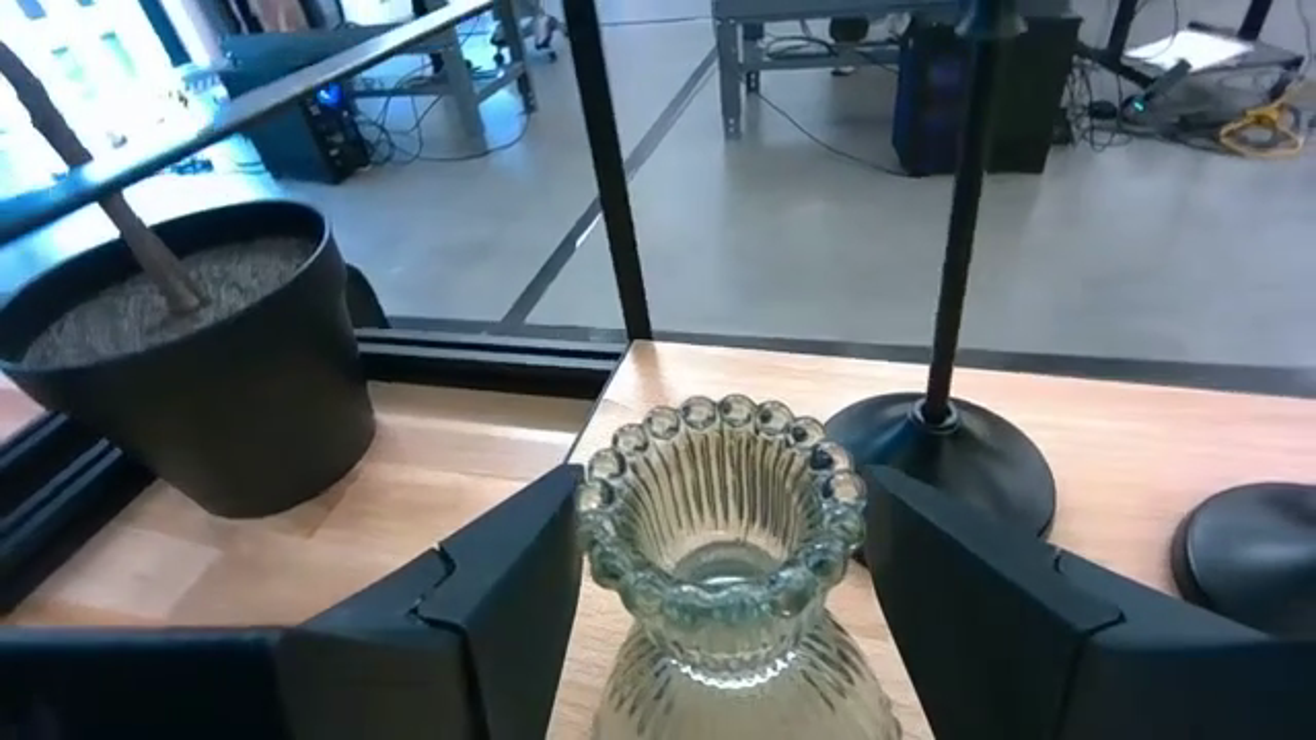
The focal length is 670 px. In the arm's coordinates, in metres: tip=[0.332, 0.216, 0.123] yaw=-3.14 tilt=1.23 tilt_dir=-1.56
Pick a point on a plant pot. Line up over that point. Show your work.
Plant pot: pixel (186, 352)
Going straight down, the gripper lands at: (725, 493)
Gap right in the image ~ -0.174 m
Gap up in the image ~ 0.104 m
Image right, in the arm's axes = (cos(yaw), sin(yaw)) = (cos(-3.14), sin(-3.14)) = (-1.000, -0.002)
Image up, in the arm's axes = (-sin(yaw), cos(yaw)) = (0.002, -1.000)
Move = gap right * image right + gap up * image up = -0.174 * (-1.000, -0.002) + 0.104 * (0.002, -1.000) = (0.174, -0.104) m
New position = tip + move = (0.332, 0.216) + (0.174, -0.104) = (0.506, 0.112) m
Length of the move = sqrt(0.174**2 + (-0.104)**2) = 0.203 m
Lined up to begin with (within 0.02 m)? 0.203 >= 0.02, so no
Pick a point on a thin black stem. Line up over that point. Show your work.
Thin black stem: pixel (961, 227)
Going straight down, the gripper lands at: (725, 493)
Gap right in the image ~ 0.054 m
Gap up in the image ~ 0.059 m
Image right, in the arm's axes = (cos(yaw), sin(yaw)) = (cos(-3.14), sin(-3.14)) = (-1.000, -0.002)
Image up, in the arm's axes = (-sin(yaw), cos(yaw)) = (0.002, -1.000)
Move = gap right * image right + gap up * image up = 0.054 * (-1.000, -0.002) + 0.059 * (0.002, -1.000) = (-0.054, -0.059) m
New position = tip + move = (0.332, 0.216) + (-0.054, -0.059) = (0.278, 0.157) m
Length of the move = sqrt((-0.054)**2 + (-0.059)**2) = 0.080 m
Lined up to begin with (within 0.02 m)? 0.080 >= 0.02, so no
